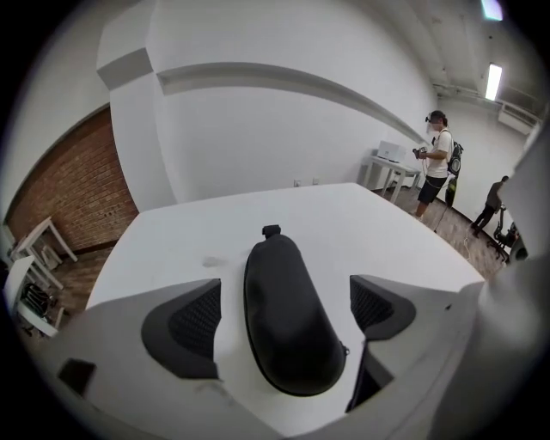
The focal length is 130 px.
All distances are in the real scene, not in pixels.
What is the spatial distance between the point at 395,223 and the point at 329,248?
0.245 m

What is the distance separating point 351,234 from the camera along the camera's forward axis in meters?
0.245

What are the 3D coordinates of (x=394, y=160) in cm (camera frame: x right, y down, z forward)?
(150.4, -76.9, 126.9)

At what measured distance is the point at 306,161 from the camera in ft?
4.262

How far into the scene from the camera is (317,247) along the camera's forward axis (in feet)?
0.709

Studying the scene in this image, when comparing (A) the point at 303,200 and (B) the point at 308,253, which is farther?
(A) the point at 303,200

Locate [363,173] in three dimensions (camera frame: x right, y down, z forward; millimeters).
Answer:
(1322, -714, 1738)

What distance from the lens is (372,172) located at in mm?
1782

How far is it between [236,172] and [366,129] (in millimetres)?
1717

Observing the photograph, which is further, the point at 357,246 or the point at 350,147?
the point at 350,147

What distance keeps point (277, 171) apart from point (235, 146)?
1.521ft

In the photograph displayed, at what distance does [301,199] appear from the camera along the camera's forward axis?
34.7cm

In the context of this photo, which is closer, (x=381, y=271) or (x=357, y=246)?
(x=381, y=271)

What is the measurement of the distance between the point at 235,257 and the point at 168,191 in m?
1.002

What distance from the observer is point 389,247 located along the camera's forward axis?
216 mm

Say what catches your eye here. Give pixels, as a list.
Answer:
- case (288, 323)
- brick wall (69, 198)

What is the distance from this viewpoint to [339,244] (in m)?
0.221

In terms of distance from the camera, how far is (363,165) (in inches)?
64.83
